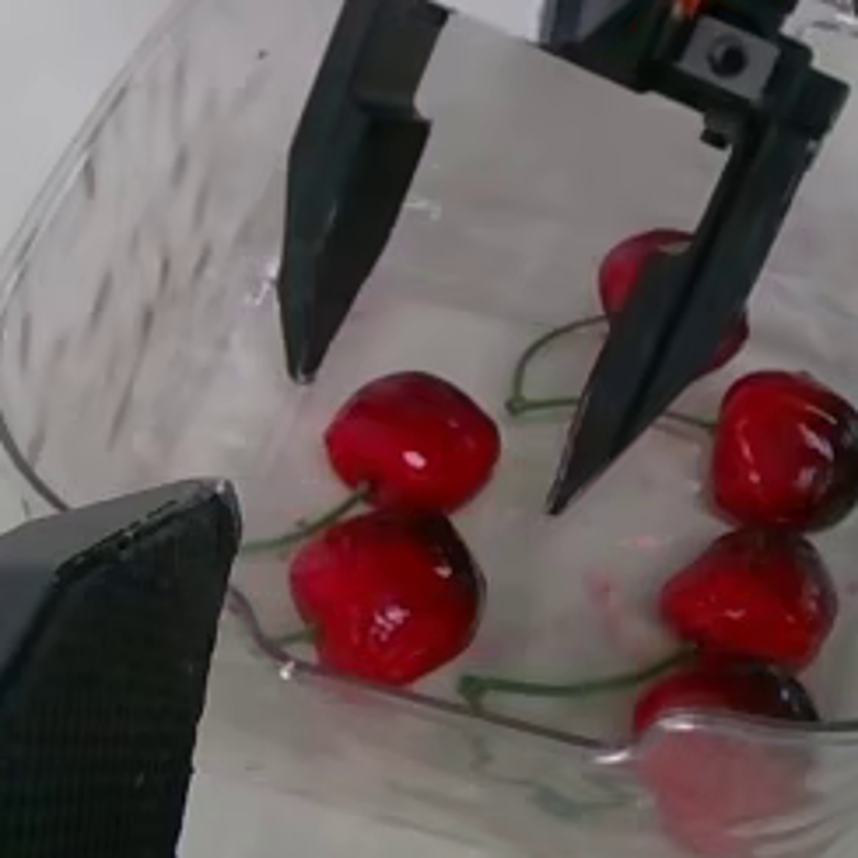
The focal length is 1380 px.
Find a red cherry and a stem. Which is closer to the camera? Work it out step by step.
Red cherry: pixel (383, 583), depth ≈ 23.0 cm
Stem: pixel (274, 544), depth ≈ 25.5 cm
Comparison: 23.0 < 25.5
Closer to the camera: red cherry
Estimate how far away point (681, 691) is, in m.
0.23
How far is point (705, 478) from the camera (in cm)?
28.0
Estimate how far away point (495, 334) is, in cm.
29.4
